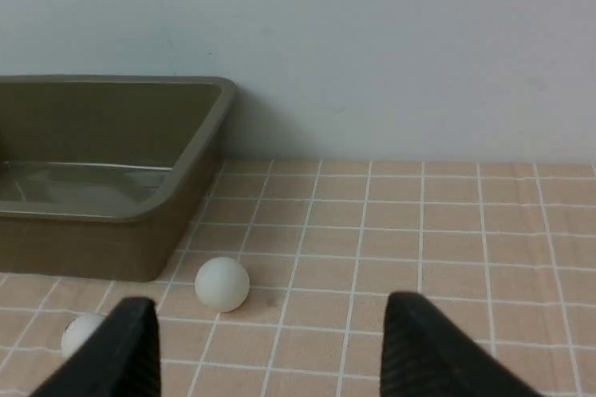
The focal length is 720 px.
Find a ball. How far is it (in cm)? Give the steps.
Pixel: (221, 277)
Edges: (196, 275), (247, 292)
Apparent size = sqrt((247 - 196)**2 + (292 - 275)**2) = 54 px
True size ~ 3.9 cm
Depth = focal length * true size / apparent size = 720 * 3.9 / 54 = 52.0 cm
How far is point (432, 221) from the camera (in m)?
0.597
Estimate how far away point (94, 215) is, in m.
0.502
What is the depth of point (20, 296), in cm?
57.7
